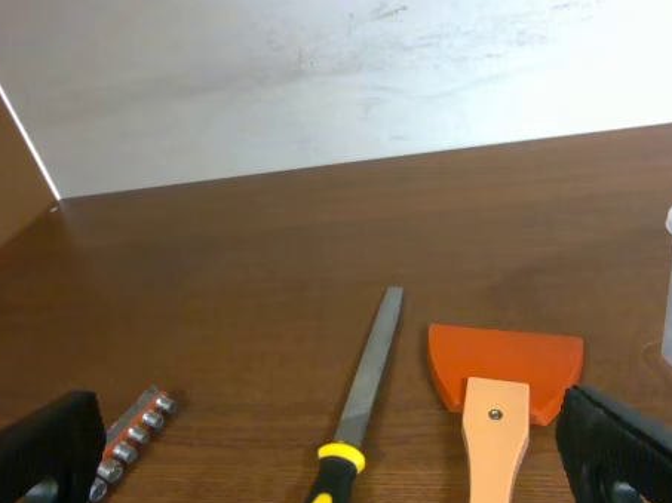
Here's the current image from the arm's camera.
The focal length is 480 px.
**Would the socket bit rail at column 132, row 429 have to move rightward in the picture to reach its centre?**
Yes

**Tap the socket bit rail at column 132, row 429 on its right side, camera view. Does the socket bit rail at column 132, row 429 end up farther or closer, relative to the black-yellow handle at column 336, row 477?**
Farther

**In standard image coordinates, is the x value of the orange scraper at column 500, row 388 greater than half the image width?**
Yes

**Dragging a cursor across the photo from the left edge to the right edge, which would it pass first, the black-yellow handle at column 336, row 477 or the orange scraper at column 500, row 388?**
The black-yellow handle

